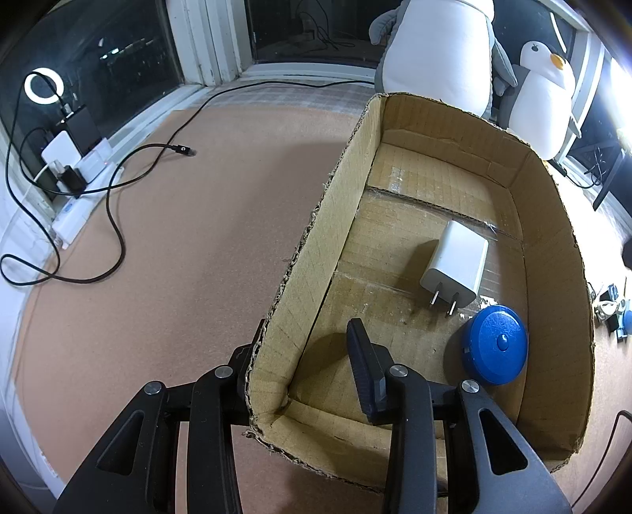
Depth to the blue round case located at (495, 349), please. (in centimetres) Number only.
10.1

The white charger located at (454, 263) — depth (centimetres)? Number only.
12.4

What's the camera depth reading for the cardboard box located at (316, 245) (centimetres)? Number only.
10.2

